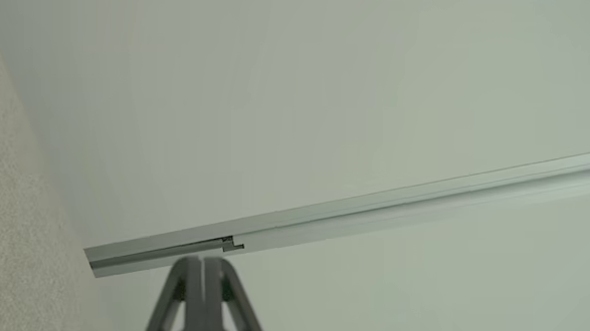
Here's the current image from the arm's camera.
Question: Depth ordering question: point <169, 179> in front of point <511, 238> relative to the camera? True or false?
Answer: True.

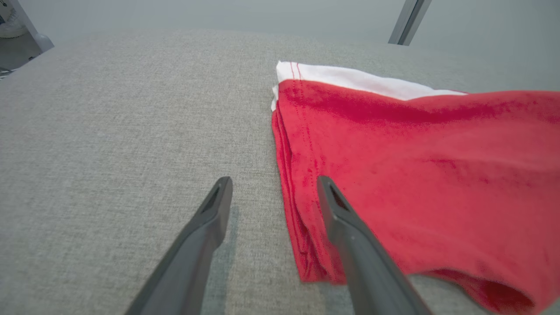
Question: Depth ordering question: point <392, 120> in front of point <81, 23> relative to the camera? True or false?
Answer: True.

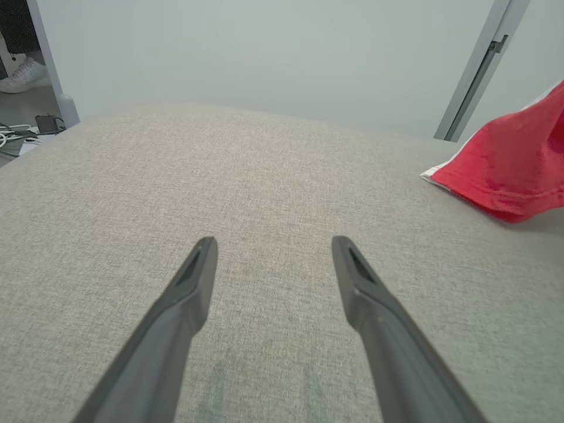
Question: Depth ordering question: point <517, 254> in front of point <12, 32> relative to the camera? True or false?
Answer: True.

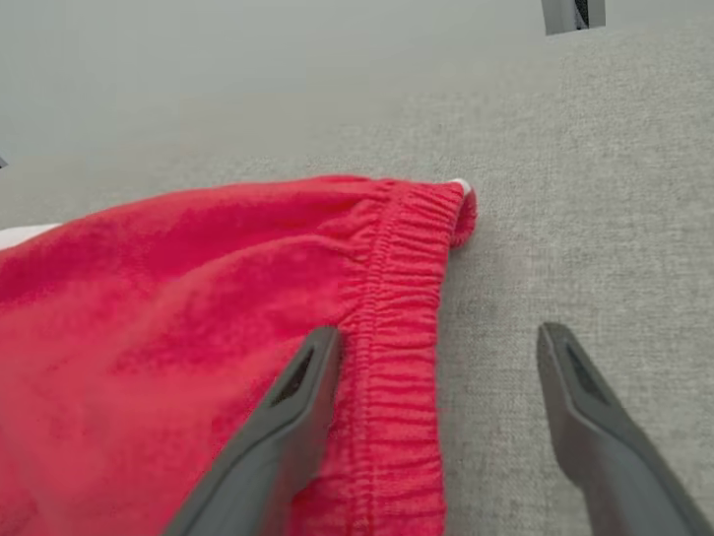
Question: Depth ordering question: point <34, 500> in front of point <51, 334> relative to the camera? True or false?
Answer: True.

